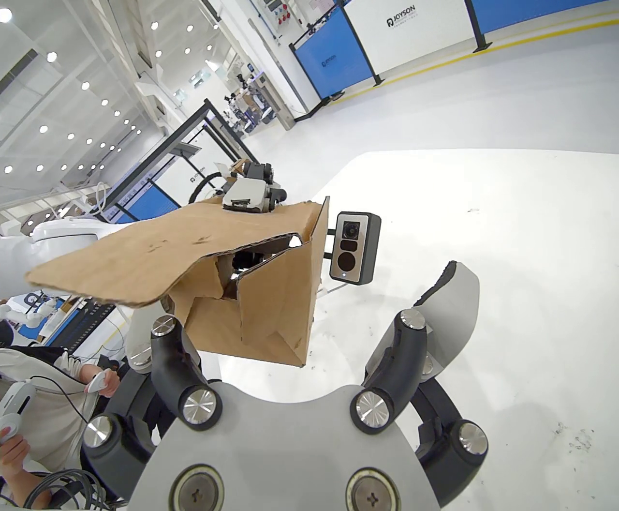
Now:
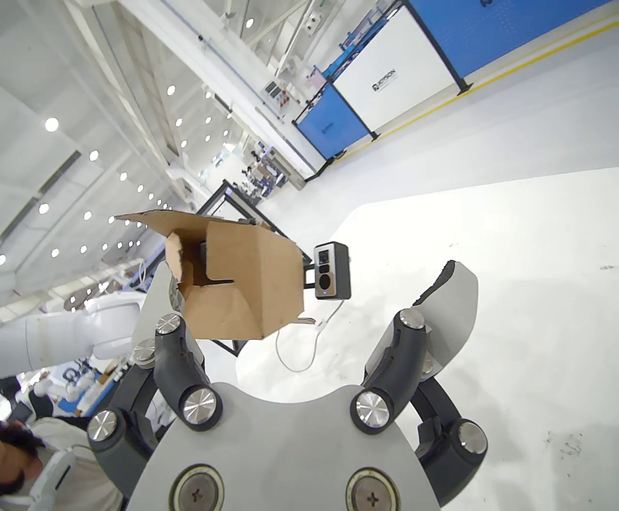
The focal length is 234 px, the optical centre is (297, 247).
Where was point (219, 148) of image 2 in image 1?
[200, 65]
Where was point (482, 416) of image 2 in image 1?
[487, 397]
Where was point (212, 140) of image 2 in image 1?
[192, 54]
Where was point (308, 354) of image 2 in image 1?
hidden
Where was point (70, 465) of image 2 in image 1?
[30, 396]
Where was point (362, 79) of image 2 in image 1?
[376, 9]
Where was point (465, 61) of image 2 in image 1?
[488, 16]
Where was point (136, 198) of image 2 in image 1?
[99, 112]
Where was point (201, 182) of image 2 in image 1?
[176, 104]
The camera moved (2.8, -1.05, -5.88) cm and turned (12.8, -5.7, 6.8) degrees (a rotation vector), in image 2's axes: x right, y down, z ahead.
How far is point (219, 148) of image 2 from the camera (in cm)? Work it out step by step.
In image 1: (200, 65)
Lens distortion: too large to triangulate
Depth by eye ≈ 546.3 cm
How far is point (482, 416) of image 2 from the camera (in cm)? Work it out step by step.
In image 1: (487, 397)
Lens distortion: too large to triangulate
Depth by eye ≈ 19.6 cm
